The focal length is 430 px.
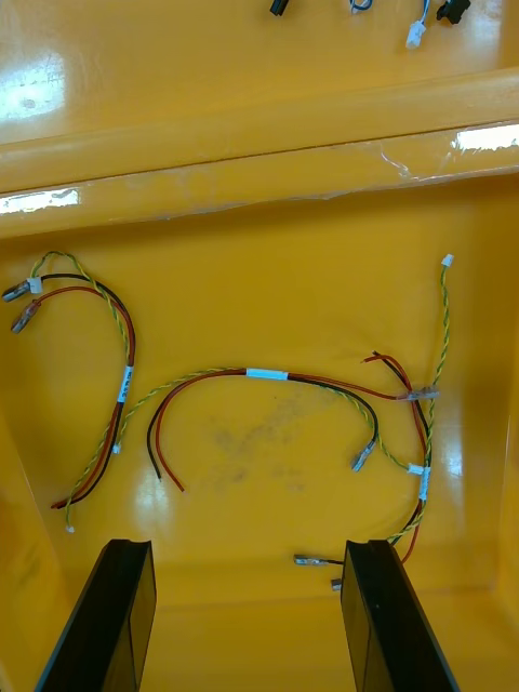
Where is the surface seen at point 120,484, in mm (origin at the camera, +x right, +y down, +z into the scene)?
(-83, 89, 271)

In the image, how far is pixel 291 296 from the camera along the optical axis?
225 millimetres

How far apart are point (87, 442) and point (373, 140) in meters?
0.23

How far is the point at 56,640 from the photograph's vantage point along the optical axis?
0.950 ft

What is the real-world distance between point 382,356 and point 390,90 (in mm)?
135

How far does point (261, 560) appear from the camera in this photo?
0.29 metres

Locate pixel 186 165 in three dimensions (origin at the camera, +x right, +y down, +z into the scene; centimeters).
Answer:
(-2.2, -6.1, 14.5)

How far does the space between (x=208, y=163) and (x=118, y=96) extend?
86 millimetres

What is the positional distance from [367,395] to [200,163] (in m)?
0.16

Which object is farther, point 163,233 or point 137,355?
point 137,355

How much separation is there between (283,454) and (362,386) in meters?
0.06

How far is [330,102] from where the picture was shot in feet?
0.45

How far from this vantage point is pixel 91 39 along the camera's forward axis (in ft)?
0.61

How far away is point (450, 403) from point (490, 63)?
0.552 feet

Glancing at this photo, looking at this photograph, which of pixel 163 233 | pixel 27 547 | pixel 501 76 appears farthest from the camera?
pixel 27 547

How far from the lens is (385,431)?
25.1cm

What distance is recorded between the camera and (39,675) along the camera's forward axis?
26.9 centimetres

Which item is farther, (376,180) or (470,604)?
(470,604)

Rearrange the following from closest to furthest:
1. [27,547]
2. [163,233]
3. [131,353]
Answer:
[163,233]
[131,353]
[27,547]

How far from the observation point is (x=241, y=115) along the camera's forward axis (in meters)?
0.14

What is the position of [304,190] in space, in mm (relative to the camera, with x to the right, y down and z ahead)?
(19, -53, 147)

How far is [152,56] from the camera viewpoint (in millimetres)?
189
